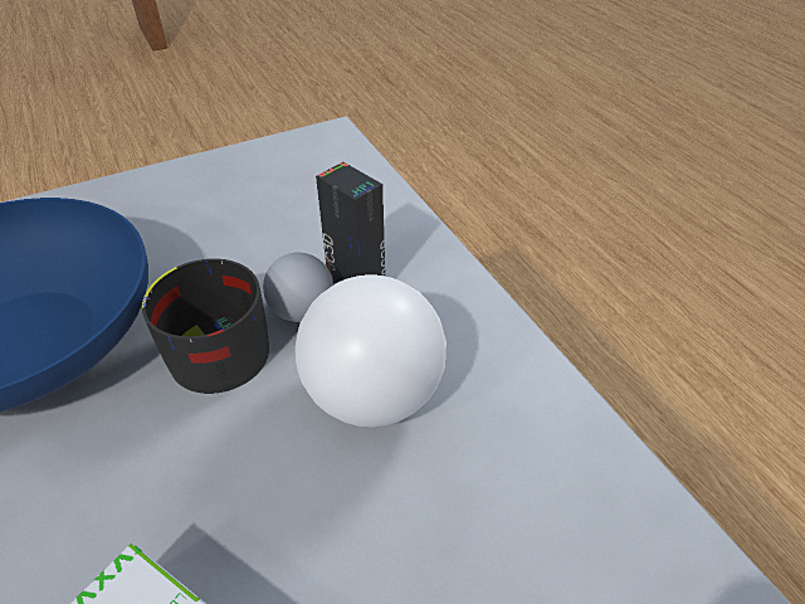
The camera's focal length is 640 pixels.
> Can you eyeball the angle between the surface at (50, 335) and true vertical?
Approximately 90°.
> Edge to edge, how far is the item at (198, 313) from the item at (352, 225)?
Approximately 0.051 meters.
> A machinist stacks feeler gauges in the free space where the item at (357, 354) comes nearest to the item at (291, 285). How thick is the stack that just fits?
Approximately 0.022 meters.
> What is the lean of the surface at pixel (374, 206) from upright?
Approximately 0°.
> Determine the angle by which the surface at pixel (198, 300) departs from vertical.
Approximately 3°.
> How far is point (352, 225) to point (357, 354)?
Approximately 0.093 meters.
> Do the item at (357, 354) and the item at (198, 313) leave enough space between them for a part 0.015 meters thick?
Yes.
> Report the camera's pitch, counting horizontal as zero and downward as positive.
Approximately 45°.
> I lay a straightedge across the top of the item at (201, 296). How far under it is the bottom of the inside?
Approximately 0.043 meters.
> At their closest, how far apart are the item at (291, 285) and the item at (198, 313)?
Approximately 0.005 meters.
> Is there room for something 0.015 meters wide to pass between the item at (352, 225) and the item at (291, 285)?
No.
